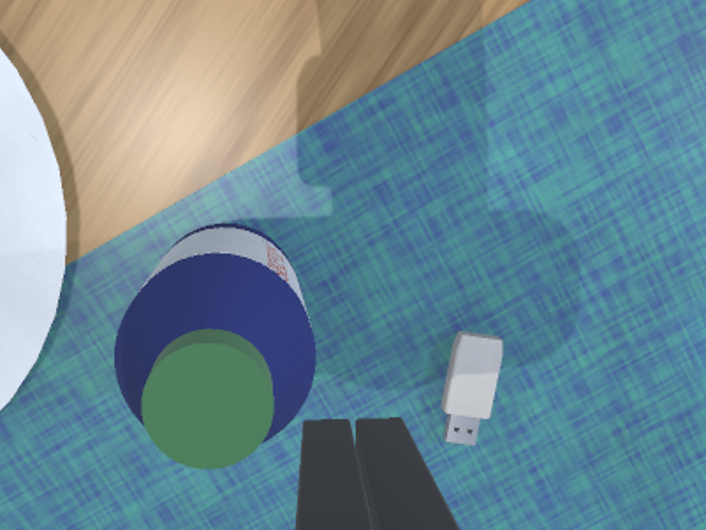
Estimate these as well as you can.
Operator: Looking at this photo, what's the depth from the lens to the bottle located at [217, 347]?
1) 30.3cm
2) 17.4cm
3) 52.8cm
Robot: 2) 17.4cm
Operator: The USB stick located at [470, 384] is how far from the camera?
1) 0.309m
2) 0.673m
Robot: 1) 0.309m
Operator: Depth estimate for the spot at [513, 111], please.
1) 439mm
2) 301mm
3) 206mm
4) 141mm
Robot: 2) 301mm
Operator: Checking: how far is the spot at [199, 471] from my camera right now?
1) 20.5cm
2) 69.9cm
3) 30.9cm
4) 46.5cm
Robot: 3) 30.9cm
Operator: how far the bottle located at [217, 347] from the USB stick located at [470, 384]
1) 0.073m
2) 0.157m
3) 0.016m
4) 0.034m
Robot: 2) 0.157m
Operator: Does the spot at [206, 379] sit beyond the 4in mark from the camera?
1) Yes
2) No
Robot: 1) Yes
